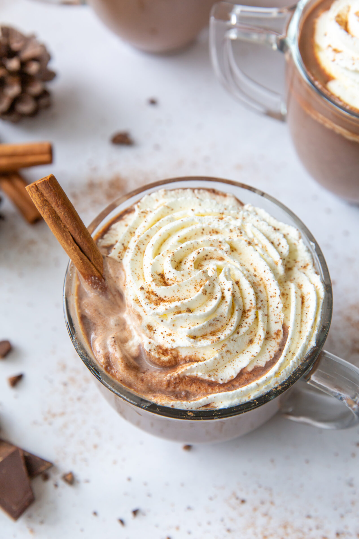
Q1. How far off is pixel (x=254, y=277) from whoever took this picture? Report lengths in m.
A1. 0.252m.

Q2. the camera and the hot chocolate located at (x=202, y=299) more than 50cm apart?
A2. No.

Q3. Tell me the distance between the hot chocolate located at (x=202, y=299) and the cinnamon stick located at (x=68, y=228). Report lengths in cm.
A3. 5.1cm.

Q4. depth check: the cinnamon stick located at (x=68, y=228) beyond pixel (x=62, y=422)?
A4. No.

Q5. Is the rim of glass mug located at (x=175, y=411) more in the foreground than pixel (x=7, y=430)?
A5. Yes.

